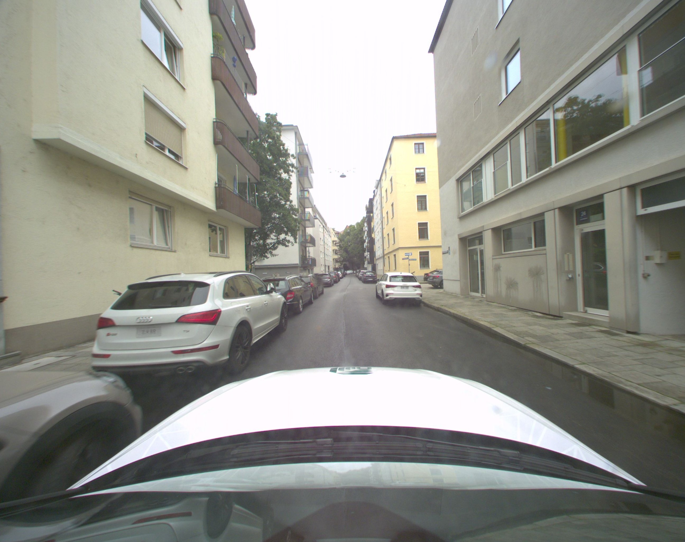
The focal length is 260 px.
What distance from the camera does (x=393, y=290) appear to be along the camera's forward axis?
36.4 ft

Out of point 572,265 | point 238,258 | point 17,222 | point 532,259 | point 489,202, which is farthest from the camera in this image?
point 238,258

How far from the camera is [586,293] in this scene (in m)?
6.70

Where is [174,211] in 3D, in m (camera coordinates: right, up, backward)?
(-6.07, 2.00, -9.01)

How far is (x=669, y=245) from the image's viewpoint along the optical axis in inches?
203

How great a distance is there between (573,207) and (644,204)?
72.0 inches

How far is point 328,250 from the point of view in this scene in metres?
69.0

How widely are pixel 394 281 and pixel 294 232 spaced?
9543 millimetres

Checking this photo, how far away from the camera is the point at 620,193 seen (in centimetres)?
514

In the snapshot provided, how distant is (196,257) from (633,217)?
12749 mm

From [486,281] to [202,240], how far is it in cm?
1176

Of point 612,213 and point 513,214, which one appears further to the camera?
point 513,214

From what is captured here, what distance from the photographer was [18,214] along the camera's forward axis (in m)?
4.67

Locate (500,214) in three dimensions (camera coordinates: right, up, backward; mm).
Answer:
(5642, 2007, -9463)

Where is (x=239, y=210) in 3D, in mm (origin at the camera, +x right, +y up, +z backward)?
(-5199, 2780, -12313)

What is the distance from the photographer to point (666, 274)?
5147 millimetres

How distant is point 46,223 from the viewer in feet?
16.8

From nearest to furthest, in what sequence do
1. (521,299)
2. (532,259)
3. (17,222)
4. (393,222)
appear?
(17,222) < (532,259) < (521,299) < (393,222)

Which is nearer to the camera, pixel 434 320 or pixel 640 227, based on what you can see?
pixel 640 227

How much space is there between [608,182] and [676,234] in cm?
162

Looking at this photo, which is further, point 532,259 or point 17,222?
point 532,259

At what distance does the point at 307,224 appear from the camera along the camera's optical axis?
111ft

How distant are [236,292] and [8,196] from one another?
14.6 feet
